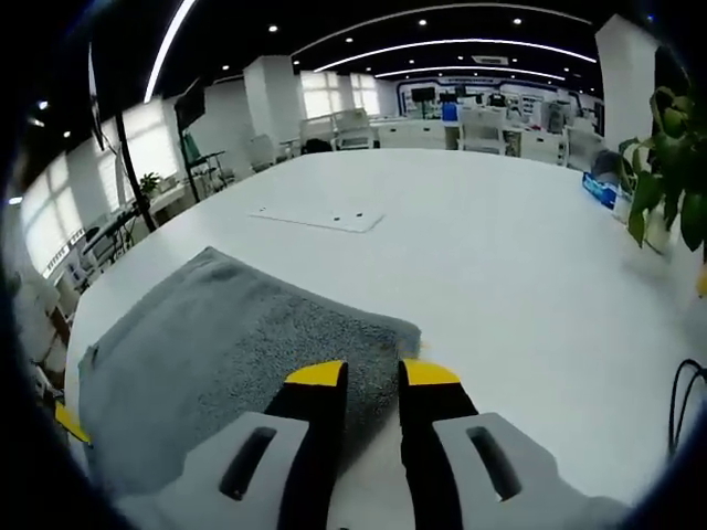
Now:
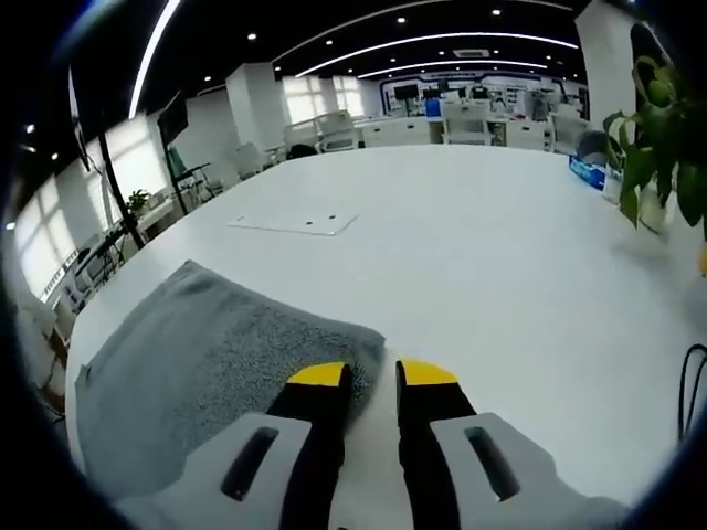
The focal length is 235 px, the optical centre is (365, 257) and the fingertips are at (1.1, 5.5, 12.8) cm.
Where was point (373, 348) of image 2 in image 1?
[412, 340]
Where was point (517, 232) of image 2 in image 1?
[533, 244]
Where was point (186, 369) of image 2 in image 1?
[211, 356]
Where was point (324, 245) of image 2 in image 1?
[351, 241]
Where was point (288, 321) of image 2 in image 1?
[326, 313]
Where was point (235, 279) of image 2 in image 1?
[263, 269]
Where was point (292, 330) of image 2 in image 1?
[330, 321]
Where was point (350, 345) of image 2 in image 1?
[391, 336]
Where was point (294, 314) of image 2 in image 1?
[330, 305]
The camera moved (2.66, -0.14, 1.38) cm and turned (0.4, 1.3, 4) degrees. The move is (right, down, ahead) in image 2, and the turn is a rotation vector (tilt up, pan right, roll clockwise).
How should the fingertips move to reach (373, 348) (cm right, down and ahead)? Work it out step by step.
Same point in image 1: (412, 340)
Lens distortion: small
Corrected for the turn = (412, 340) rotated by (-0.4, -1.3, -4) degrees = (412, 338)
Shift in x = 412 - 373 = 39 px
Pixels from centre = 412 - 365 = 47 px
Depth = (focal length × move right - pixels from centre × move ahead) / shift = (235 × 2.66 - 47 × 1.38) / 39 = (625.1 - 64.86) / 39 = 560.24 / 39 = 14.4 cm
Right of the camera ≈ 0.5 cm
Down from the camera ≈ 5.9 cm
From the fingertips = (right, down, depth) - fingertips = (0.5, 5.9, 14.4) - (1.1, 5.5, 12.8) = (-0.6, 0.4, 1.6) cm
Between the fingers? no
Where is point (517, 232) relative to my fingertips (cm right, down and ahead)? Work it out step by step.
Same point in image 1: (533, 244)
Lens distortion: too large to triangulate
Depth by eye ≈ 21.7 cm
Right of the camera ≈ 16.6 cm
Down from the camera ≈ -2.8 cm
From the fingertips = (right, down, depth) - fingertips = (16.6, -2.8, 21.7) - (1.1, 5.5, 12.8) = (15.5, -8.3, 8.9) cm
Between the fingers? no
